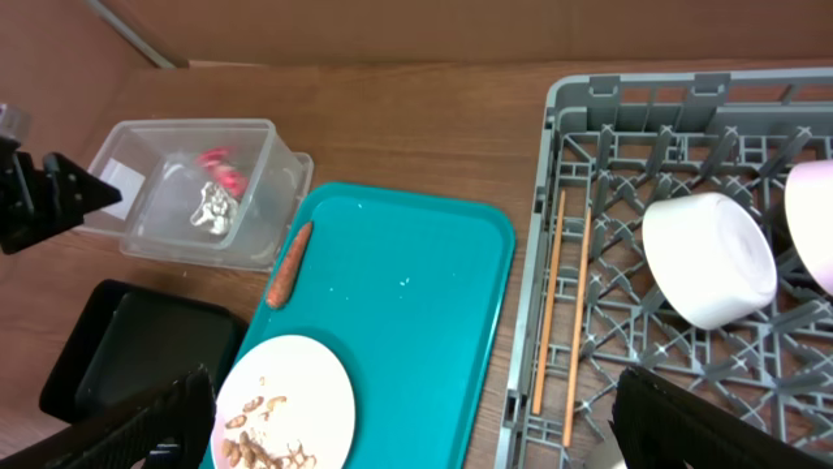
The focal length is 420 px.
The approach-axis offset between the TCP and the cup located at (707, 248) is 0.22 m.
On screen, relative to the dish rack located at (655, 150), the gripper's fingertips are lower.
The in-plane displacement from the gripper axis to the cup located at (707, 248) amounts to 0.23 m to the right and 0.08 m down.
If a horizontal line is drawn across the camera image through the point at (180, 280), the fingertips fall below it.
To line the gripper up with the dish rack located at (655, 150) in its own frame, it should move 0.25 m to the right and 0.03 m down.
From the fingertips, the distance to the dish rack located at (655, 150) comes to 0.44 m.
